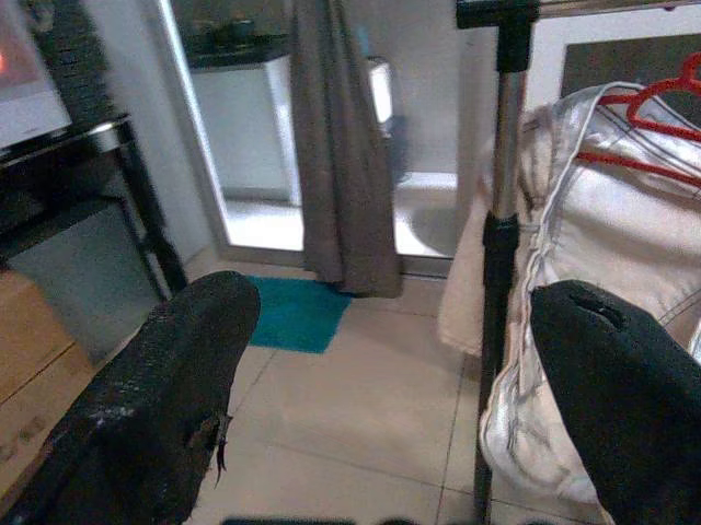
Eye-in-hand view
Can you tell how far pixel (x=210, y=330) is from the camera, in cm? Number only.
7.5

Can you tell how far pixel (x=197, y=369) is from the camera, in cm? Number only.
7.0

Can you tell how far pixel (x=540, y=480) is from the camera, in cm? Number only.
35.4

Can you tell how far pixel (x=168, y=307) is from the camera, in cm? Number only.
7.9

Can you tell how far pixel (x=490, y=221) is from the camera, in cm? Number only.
36.7

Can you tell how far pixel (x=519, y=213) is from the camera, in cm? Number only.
37.2

